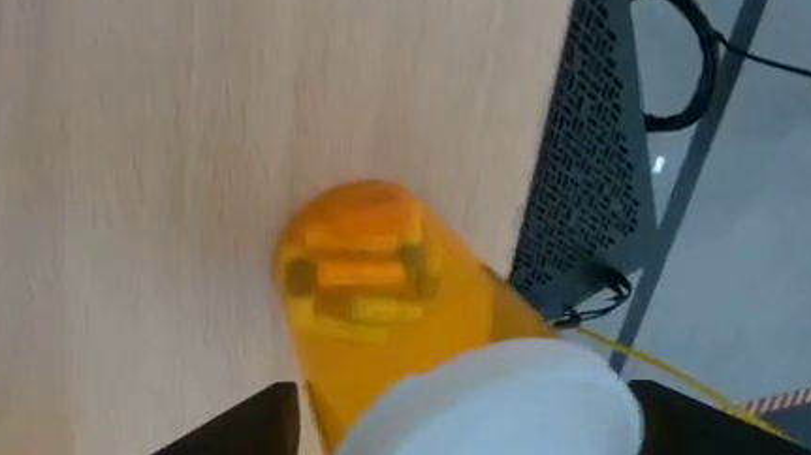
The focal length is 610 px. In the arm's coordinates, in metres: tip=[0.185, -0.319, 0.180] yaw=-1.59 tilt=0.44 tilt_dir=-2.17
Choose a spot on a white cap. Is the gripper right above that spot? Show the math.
White cap: at (488, 454)
Spot straight below the gripper: (460, 402)
Offset right in the image ≈ -0.010 m, after correcting for the viewing angle (in raw pixels, the point is right of the landing spot)
Offset up in the image ≈ 0.019 m, after correcting for the viewing angle (in raw pixels, the point is below the landing spot)
Image right, in the arm's axes = (cos(yaw), sin(yaw)) = (cos(-1.59), sin(-1.59)) = (-0.019, -1.000)
Image up, in the arm's axes = (-sin(yaw), cos(yaw)) = (1.000, -0.019)
Move = offset right × image right + offset up × image up = -0.010 × (-0.019, -1.000) + 0.019 × (1.000, -0.019) = (0.019, 0.010) m
New position = tip + move = (0.185, -0.319) + (0.019, 0.010) = (0.204, -0.309) m
Length of the move = √(0.019² + 0.010²) = 0.021 m
Lined up (within 0.02 m)? 0.021 ≥ 0.02, so no
